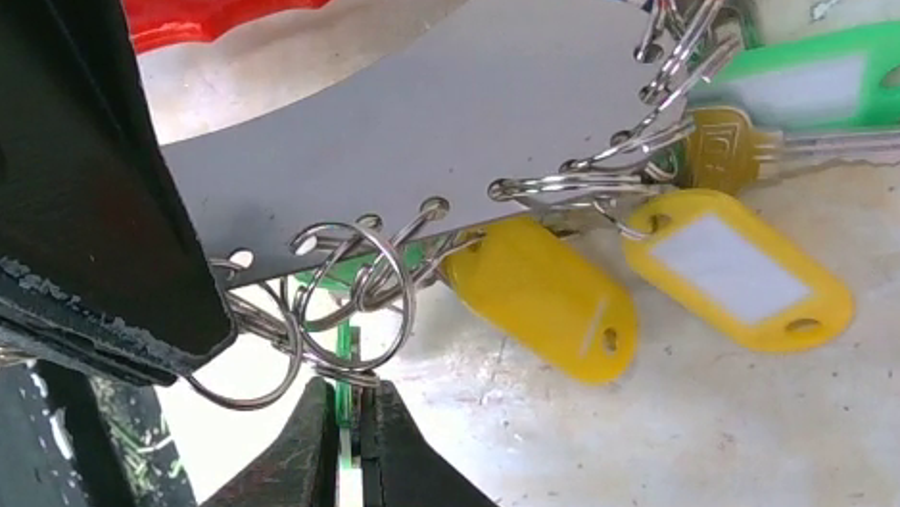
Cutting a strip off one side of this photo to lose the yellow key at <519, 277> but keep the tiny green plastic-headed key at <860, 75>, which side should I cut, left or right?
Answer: left
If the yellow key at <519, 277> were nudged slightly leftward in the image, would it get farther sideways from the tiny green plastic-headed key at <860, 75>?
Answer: yes
